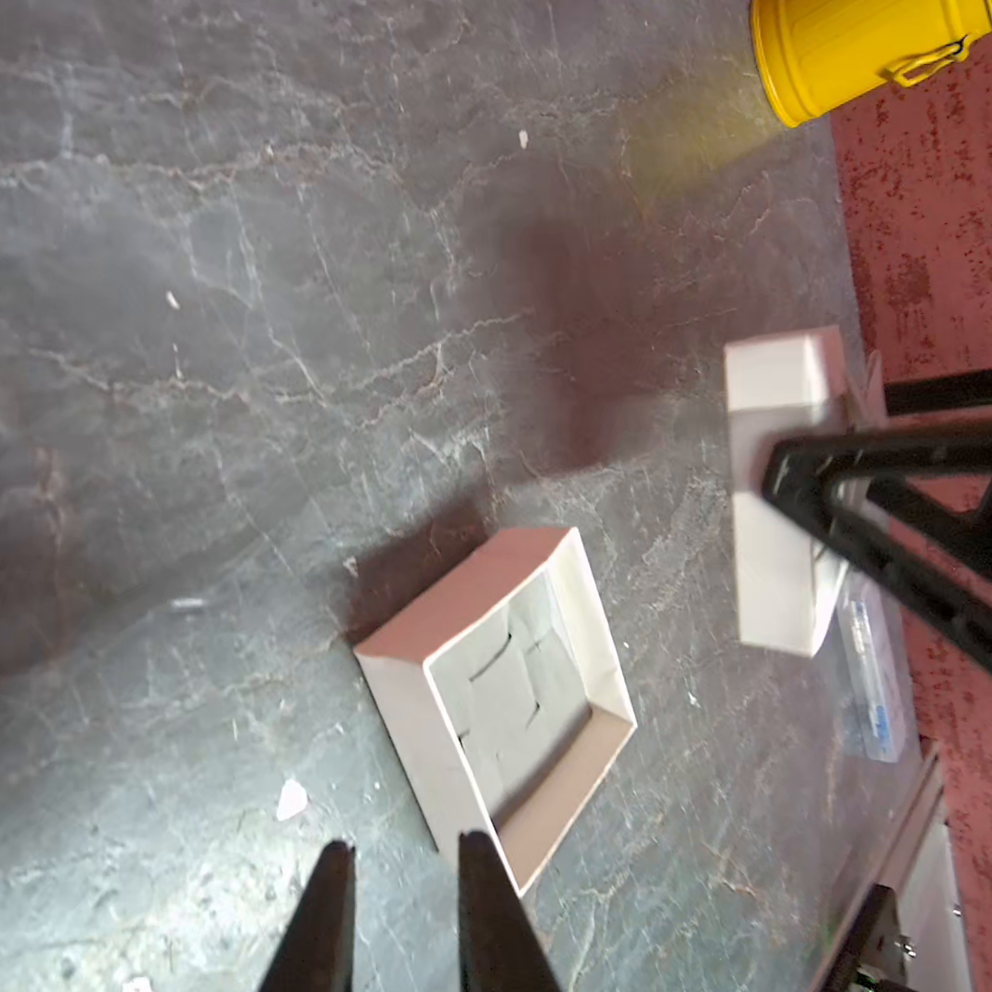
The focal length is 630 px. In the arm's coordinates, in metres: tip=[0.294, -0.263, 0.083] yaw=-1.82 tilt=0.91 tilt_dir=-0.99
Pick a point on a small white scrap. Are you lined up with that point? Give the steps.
Small white scrap: at (294, 797)
Going straight down, the gripper lands at: (211, 777)
Offset right in the picture ~ 0.023 m
Offset up in the picture ~ -0.008 m
Picture right, in the arm's axes = (cos(yaw), sin(yaw)) = (cos(-1.82), sin(-1.82)) = (-0.247, -0.969)
Picture up, in the arm's axes = (-sin(yaw), cos(yaw)) = (0.969, -0.247)
Move = offset right * picture right + offset up * picture up = 0.023 * (-0.247, -0.969) + (-0.008) * (0.969, -0.247) = (-0.013, -0.020) m
Goal = tip + move = (0.294, -0.263) + (-0.013, -0.020) = (0.281, -0.283) m
Distance to move = sqrt((-0.013)**2 + (-0.020)**2) = 0.024 m
Lined up (within 0.02 m)? 0.024 >= 0.02, so no
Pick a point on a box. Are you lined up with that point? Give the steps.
Box: at (492, 665)
Going straight down, the gripper lands at: (211, 777)
Offset right in the picture ~ 0.081 m
Offset up in the picture ~ 0.022 m
Picture right, in the arm's axes = (cos(yaw), sin(yaw)) = (cos(-1.82), sin(-1.82)) = (-0.247, -0.969)
Picture up, in the arm's axes = (-sin(yaw), cos(yaw)) = (0.969, -0.247)
Move = offset right * picture right + offset up * picture up = 0.081 * (-0.247, -0.969) + 0.022 * (0.969, -0.247) = (0.001, -0.084) m
Goal = tip + move = (0.294, -0.263) + (0.001, -0.084) = (0.295, -0.347) m
Distance to move = sqrt(0.001**2 + (-0.084)**2) = 0.084 m
Lined up (within 0.02 m)? 0.084 >= 0.02, so no
